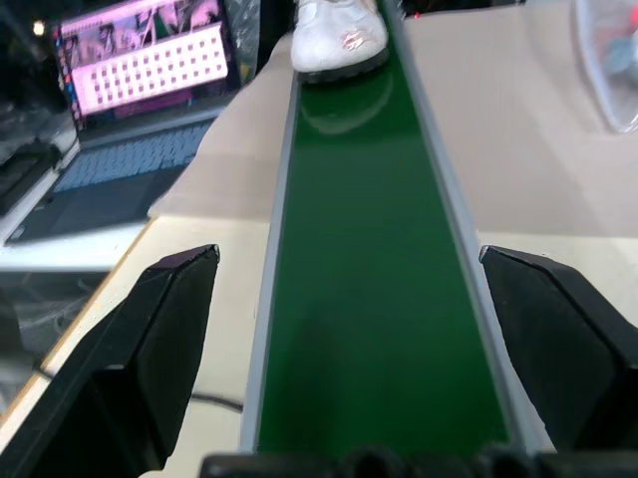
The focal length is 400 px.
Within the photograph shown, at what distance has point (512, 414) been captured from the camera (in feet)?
0.36

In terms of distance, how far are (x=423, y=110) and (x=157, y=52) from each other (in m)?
0.60

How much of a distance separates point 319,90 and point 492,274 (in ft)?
0.79

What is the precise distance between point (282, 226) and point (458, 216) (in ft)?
0.27

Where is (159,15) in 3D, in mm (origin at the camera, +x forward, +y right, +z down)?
(666, -266, -380)

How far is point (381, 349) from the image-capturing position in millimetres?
136

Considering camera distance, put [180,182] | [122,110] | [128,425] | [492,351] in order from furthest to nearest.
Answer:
[122,110]
[180,182]
[492,351]
[128,425]

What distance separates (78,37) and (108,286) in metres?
0.61

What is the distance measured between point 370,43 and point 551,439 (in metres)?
0.27

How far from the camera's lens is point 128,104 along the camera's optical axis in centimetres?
70.1

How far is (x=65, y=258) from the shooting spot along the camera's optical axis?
0.51 metres

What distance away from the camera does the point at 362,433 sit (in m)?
0.12

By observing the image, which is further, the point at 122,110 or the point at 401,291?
the point at 122,110

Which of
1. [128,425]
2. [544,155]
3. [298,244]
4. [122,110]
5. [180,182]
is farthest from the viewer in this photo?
[122,110]

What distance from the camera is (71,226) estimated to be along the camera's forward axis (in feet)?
1.75

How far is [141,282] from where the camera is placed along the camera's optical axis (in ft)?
0.25

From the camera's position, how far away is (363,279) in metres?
0.16

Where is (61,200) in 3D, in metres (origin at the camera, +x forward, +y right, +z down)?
(0.591, -0.385, -0.058)

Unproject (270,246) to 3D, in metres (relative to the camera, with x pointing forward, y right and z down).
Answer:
(0.186, -0.022, 0.003)

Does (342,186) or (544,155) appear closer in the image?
(342,186)

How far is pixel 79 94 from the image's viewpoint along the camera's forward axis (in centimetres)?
71.2

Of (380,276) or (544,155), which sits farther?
(544,155)

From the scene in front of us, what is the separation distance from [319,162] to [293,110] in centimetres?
8.0
